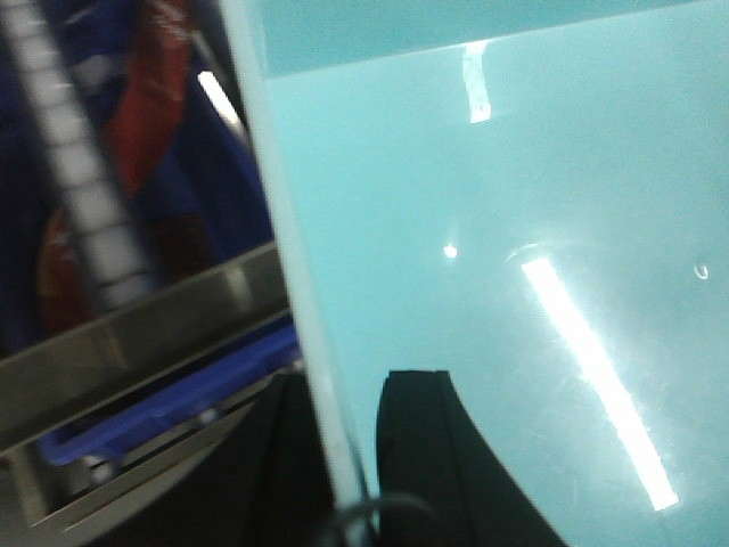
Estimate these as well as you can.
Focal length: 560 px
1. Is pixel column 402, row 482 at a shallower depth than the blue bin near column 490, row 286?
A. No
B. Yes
B. Yes
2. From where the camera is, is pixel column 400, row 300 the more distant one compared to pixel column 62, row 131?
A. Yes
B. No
B. No
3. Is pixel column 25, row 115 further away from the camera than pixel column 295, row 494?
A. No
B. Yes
B. Yes
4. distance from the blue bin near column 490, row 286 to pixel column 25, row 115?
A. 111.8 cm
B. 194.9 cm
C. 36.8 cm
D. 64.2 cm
C. 36.8 cm
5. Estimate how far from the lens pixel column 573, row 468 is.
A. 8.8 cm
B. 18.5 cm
B. 18.5 cm
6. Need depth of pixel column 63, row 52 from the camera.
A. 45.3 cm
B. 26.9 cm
A. 45.3 cm
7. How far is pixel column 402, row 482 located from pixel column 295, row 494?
1.5 cm
